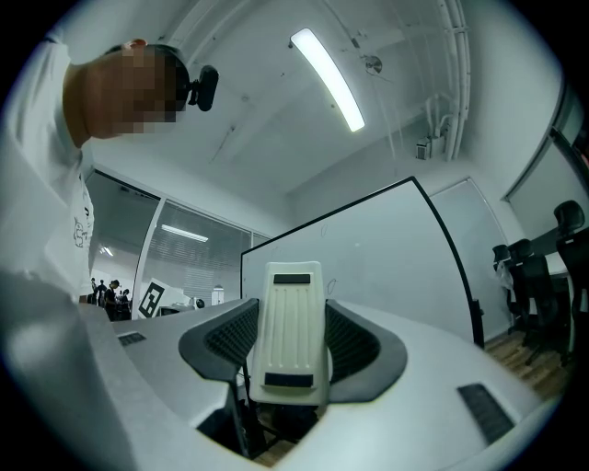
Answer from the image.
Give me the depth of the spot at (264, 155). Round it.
approximately 8 feet
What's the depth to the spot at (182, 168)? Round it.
approximately 5 feet
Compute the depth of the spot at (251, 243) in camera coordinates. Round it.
approximately 7 feet
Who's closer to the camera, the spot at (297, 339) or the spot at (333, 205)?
the spot at (297, 339)
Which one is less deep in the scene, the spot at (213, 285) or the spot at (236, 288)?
the spot at (213, 285)
